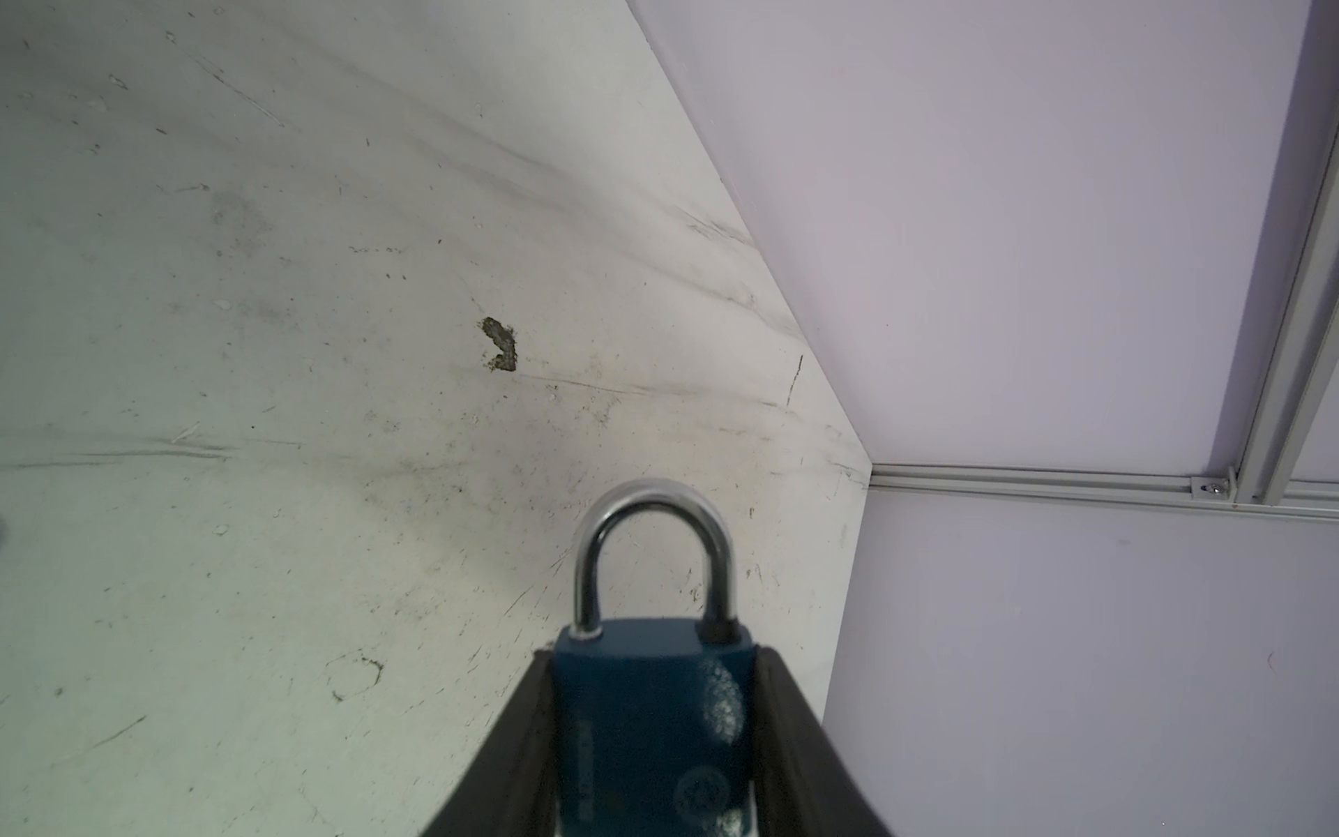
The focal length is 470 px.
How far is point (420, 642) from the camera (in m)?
0.240
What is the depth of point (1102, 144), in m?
0.340
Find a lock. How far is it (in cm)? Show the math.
Pixel: (653, 681)
Opposite edges: (552, 658), (753, 658)
Apparent span = 753 - 552 = 201 px
Physical span ≈ 3.6 cm
Distance = focal length * physical span / apparent span = 470 * 3.6 / 201 = 8.4 cm
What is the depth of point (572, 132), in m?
0.322
